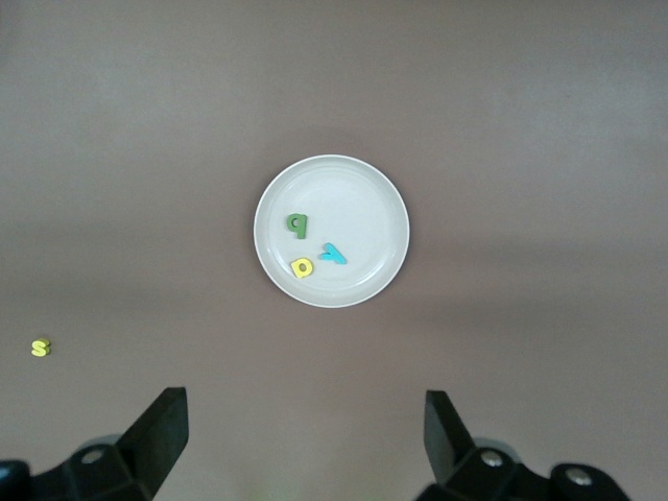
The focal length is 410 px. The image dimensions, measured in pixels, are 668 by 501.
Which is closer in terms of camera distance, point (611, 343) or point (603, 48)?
point (603, 48)

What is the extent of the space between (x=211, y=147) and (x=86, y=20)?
0.681 feet

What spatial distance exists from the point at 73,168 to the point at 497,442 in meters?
0.713

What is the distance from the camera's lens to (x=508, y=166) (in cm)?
51.7

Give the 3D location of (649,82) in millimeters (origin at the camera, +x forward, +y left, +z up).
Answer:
(493, -386, 209)

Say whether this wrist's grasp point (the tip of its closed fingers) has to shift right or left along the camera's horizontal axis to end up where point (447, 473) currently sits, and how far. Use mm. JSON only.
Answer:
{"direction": "right", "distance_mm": 43}

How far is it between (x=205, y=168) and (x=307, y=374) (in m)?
0.320

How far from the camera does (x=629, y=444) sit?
602 millimetres

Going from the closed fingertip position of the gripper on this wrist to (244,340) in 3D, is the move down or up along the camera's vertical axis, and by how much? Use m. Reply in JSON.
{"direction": "down", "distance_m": 0.067}

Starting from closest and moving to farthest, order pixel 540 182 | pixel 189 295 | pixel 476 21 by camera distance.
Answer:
1. pixel 476 21
2. pixel 540 182
3. pixel 189 295

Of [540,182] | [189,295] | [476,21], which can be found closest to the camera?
[476,21]

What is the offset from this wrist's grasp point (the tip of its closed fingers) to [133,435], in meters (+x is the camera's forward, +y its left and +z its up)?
(-0.048, 0.048, 0.006)

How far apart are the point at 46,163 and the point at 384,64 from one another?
1.490 ft

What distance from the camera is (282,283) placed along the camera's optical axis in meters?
0.539

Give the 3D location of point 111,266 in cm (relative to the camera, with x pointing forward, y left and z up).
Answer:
(55.4, 31.2, -2.0)

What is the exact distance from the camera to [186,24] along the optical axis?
1.590ft

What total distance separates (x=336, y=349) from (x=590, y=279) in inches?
14.29

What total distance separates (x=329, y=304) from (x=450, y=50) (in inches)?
13.88

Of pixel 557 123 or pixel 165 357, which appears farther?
pixel 165 357

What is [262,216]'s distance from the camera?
1.697 feet

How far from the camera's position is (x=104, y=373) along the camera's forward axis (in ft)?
1.940

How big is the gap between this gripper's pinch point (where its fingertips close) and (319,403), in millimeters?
464

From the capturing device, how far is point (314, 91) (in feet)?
1.640

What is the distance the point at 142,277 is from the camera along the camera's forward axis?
0.557m

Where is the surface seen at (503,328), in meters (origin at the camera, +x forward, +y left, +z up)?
(0.566, -0.235, -0.107)

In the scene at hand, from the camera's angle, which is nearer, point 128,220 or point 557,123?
point 557,123

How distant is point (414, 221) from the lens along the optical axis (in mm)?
534
